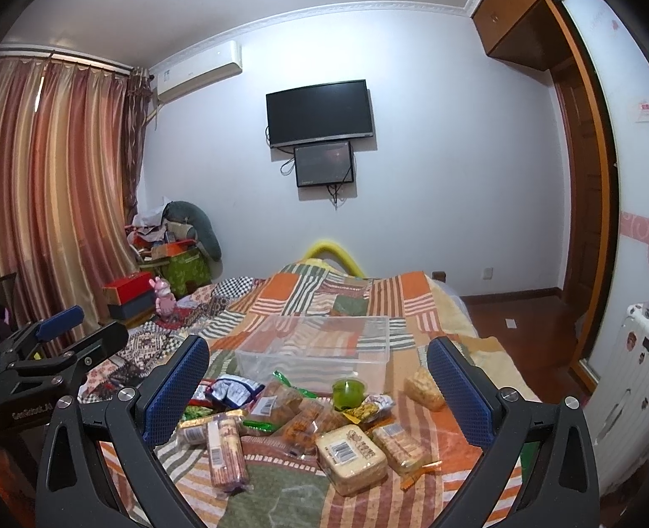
**Question:** I need to know which of the point at x=100, y=213 and the point at x=211, y=264 is farther from the camera. Answer in a sentence.
**Answer:** Comparing the point at x=100, y=213 with the point at x=211, y=264, the object at greater depth is the point at x=211, y=264.

**Question:** Estimate the real-world distance between the point at x=299, y=158 and the point at x=134, y=234. Answer in a sentence.
**Answer:** The real-world distance between the point at x=299, y=158 and the point at x=134, y=234 is approximately 1.45 metres.

**Question:** The point at x=347, y=278 and the point at x=279, y=238: which one is nearer to the camera? Answer in a sentence.
**Answer:** Between the point at x=347, y=278 and the point at x=279, y=238, the one more in the foreground is the point at x=347, y=278.

**Question:** Estimate the camera's range to the point at x=134, y=234. Tell me briefly.
**Answer:** The point at x=134, y=234 sits 1.68 metres from the camera.

**Question:** Depth estimate for the point at x=299, y=158, please. Answer in a sentence.
**Answer:** The point at x=299, y=158 appears at a camera distance of 1.67 metres.

